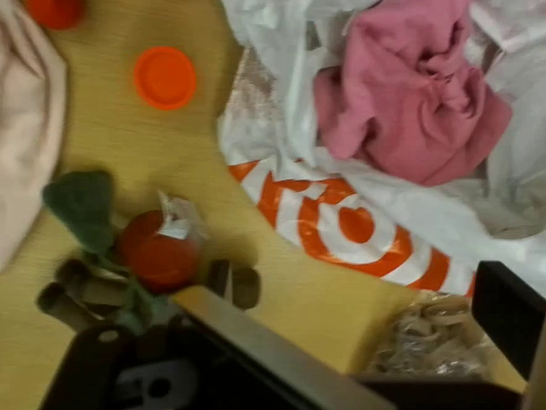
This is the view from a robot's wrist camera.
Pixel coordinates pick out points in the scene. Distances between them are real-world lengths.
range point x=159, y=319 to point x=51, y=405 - 38 centimetres
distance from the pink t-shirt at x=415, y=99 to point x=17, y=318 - 49 centimetres
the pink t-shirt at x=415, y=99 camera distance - 37 centimetres
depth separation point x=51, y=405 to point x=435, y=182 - 34 centimetres
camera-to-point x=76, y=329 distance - 47 centimetres
